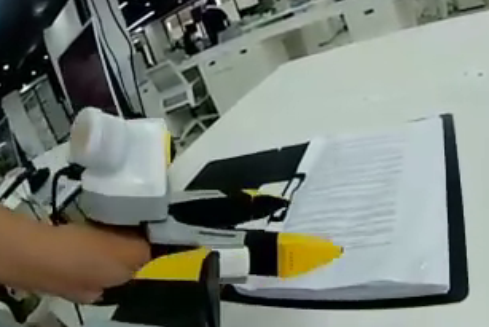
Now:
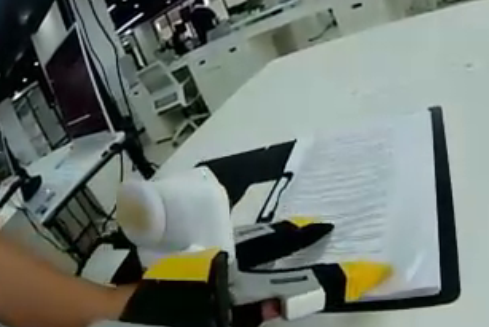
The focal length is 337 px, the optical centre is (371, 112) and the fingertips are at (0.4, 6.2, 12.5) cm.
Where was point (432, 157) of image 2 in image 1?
[443, 161]
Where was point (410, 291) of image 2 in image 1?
[419, 289]
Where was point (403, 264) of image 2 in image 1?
[412, 263]
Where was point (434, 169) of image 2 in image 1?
[444, 173]
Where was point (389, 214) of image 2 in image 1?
[399, 214]
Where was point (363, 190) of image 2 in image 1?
[374, 191]
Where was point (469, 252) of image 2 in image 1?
[478, 253]
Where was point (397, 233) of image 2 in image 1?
[407, 233]
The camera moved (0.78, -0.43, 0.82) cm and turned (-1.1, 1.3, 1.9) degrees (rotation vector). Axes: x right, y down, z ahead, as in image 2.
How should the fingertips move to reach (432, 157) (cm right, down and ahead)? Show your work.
Same point in image 1: (443, 161)
Lens distortion: small
Corrected for the turn = (443, 161) rotated by (1.1, -1.3, -1.9) degrees = (436, 152)
Disparity in y = 152 - 157 = -5 px, too small to triangulate
Depth ≈ 38.7 cm
Right of the camera = (x - centre x) * depth / focal length = (432 - 371) * 38.7 / 337 = 7.0 cm
Down from the camera = (y - centre y) * depth / focal length = (157 - 112) * 38.7 / 337 = 5.2 cm
From the fingertips = (right, down, depth) - fingertips = (7.0, 5.2, 38.7) - (0.4, 6.2, 12.5) = (6.6, -1.0, 26.2) cm
Would the fingertips close on that exact spot? no
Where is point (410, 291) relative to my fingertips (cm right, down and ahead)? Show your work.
Same point in image 1: (419, 289)
Lens distortion: large, but it mostly cancels out here
Corrected for the turn = (419, 289) rotated by (1.1, -1.3, -1.9) degrees = (416, 279)
Disparity in y = 279 - 291 = -12 px
Pixels from centre = 279 - 112 = 167 px
Depth = (focal length * move down - pixels from centre * move ahead) / disparity = (337 * (-0.43) - 167 * 0.82) / (-12) = (-144.91 - 136.94) / (-12) = -281.85 / (-12) = 23.5 cm
Right of the camera ≈ 3.0 cm
Down from the camera ≈ 13.9 cm
From the fingertips = (right, down, depth) - fingertips = (3.0, 13.9, 23.5) - (0.4, 6.2, 12.5) = (2.6, 7.7, 11.0) cm
Would the fingertips close on that exact spot? no
